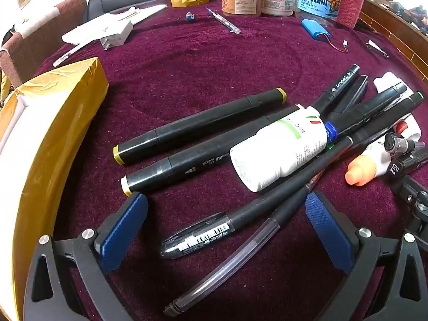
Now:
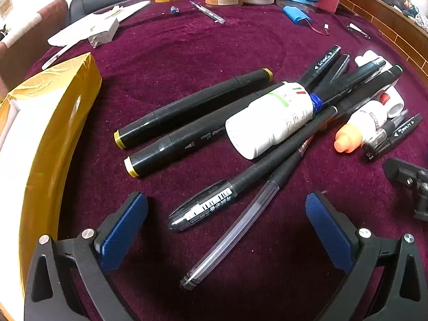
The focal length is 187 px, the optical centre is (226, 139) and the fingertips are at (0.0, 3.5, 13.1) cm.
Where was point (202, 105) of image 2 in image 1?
[208, 125]
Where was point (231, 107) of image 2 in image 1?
[238, 131]
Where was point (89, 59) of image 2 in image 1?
[96, 64]
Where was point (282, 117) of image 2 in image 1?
[292, 150]
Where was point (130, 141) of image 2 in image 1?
[129, 158]
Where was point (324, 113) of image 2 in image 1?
[338, 145]
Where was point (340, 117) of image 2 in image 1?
[354, 148]
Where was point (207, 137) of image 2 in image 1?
[209, 162]
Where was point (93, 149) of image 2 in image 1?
[93, 160]
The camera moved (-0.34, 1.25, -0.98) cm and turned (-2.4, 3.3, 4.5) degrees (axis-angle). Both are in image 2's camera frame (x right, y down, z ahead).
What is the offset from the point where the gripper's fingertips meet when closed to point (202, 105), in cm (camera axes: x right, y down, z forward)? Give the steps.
Match in image 1: (208, 125)
Lens distortion: too large to triangulate
Depth by eye ≈ 14.1 cm
Right of the camera = (x - centre x) * depth / focal length = (202 - 226) * 14.1 / 187 = -1.8 cm
Down from the camera = (y - centre y) * depth / focal length = (105 - 139) * 14.1 / 187 = -2.6 cm
From the fingertips = (right, down, depth) - fingertips = (-1.8, -2.6, 14.1) - (0.0, 3.5, 13.1) = (-1.8, -6.1, 1.0) cm
Would the fingertips close on that exact spot? no
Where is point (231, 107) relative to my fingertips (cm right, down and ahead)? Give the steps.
Match in image 1: (238, 131)
Lens distortion: small
Without the rotation = (238, 131) rotated by (2.4, -3.3, -4.5) degrees = (226, 123)
Parallax in y = 123 - 107 = 16 px
Pixels from centre = 123 - 139 = -16 px
Depth = (focal length * move down - pixels from centre * move ahead) / parallax = (187 * 1.25 - (-16) * (-0.98)) / 16 = (233.75 - 15.68) / 16 = 218.07 / 16 = 13.6 cm
Right of the camera = (x - centre x) * depth / focal length = (231 - 226) * 13.6 / 187 = 0.4 cm
Down from the camera = (y - centre y) * depth / focal length = (107 - 139) * 13.6 / 187 = -2.3 cm
From the fingertips = (right, down, depth) - fingertips = (0.4, -2.3, 13.6) - (0.0, 3.5, 13.1) = (0.4, -5.8, 0.5) cm
Would the fingertips close on that exact spot? no
